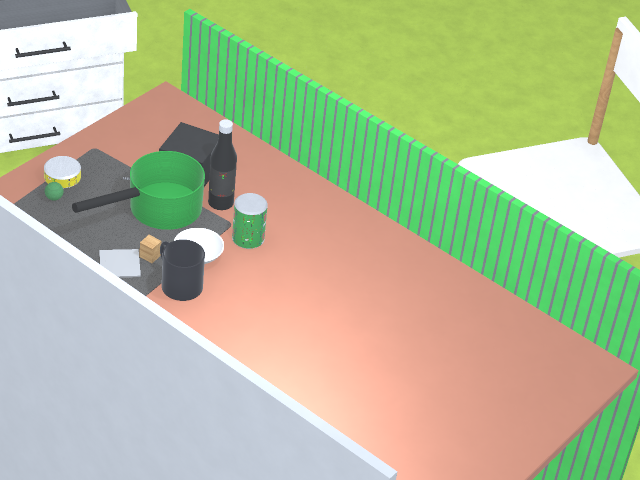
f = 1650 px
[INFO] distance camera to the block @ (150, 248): 12 ft
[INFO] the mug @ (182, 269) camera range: 12 ft
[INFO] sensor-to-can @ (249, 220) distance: 12 ft
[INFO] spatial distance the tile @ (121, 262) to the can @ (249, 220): 1 ft
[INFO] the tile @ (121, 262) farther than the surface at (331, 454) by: 3 ft
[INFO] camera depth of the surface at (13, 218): 10 ft
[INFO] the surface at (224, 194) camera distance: 12 ft
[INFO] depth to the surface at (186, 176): 13 ft
